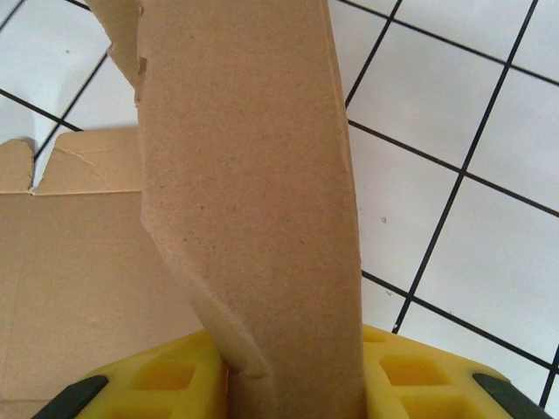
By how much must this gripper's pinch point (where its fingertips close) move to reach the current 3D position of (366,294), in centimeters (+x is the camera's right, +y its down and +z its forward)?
(5.8, 2.2, 14.4)

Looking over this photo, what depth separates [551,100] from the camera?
262 millimetres

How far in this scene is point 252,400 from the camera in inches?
2.58

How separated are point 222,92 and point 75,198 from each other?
24.0 centimetres

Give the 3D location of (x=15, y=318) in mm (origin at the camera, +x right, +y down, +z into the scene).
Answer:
(-187, 74, 242)

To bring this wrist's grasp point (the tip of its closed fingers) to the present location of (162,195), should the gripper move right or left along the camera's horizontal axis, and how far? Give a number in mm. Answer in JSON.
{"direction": "left", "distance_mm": 24}

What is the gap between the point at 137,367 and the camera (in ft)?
0.221

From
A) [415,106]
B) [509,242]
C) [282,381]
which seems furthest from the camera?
[415,106]

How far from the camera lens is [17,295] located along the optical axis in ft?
0.804

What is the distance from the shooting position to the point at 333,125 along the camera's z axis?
0.216 ft

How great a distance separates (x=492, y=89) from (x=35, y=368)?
0.392 metres

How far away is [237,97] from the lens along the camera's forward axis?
6.8cm

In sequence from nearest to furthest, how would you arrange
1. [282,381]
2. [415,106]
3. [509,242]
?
[282,381]
[509,242]
[415,106]

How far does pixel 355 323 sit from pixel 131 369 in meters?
0.044

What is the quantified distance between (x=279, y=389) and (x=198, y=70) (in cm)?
6.3

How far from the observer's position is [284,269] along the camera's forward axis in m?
0.062

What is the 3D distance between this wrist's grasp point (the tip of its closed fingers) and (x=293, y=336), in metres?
0.034

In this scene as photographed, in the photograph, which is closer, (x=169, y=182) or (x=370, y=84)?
(x=169, y=182)

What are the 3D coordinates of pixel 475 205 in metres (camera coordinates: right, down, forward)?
(0.142, -0.005, 0.247)

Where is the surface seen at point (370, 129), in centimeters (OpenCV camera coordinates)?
(7.0, -6.4, 26.3)

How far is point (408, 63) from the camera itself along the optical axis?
0.900ft

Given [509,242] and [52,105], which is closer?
[509,242]

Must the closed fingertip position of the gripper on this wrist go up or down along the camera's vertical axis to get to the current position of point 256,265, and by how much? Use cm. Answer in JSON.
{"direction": "up", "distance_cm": 2.5}

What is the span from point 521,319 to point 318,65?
0.245 metres

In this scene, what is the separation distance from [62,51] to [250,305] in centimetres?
32.9

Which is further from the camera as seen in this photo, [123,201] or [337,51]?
[337,51]

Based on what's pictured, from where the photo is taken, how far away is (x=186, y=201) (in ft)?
0.212
